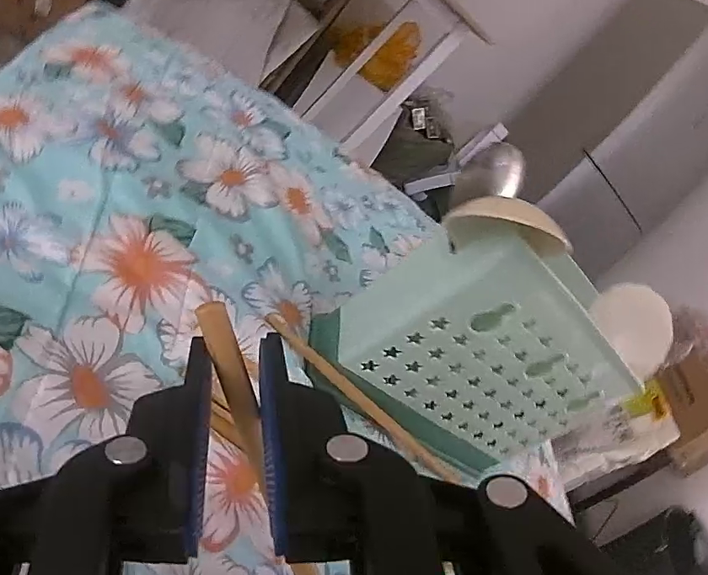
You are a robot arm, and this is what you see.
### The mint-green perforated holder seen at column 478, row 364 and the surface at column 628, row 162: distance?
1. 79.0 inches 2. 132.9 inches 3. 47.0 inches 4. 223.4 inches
1

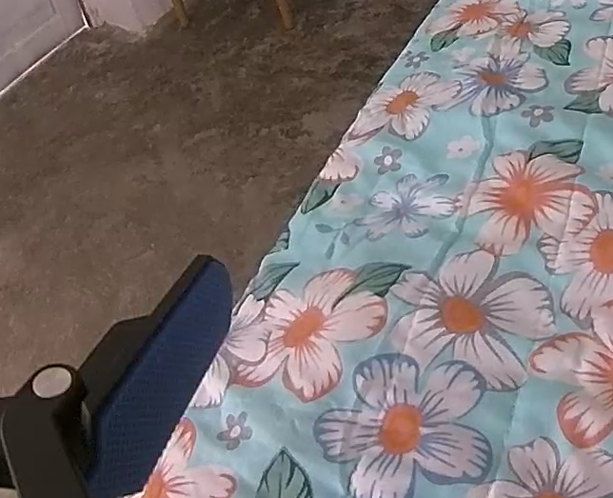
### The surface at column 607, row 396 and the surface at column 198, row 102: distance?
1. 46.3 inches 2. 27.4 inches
1

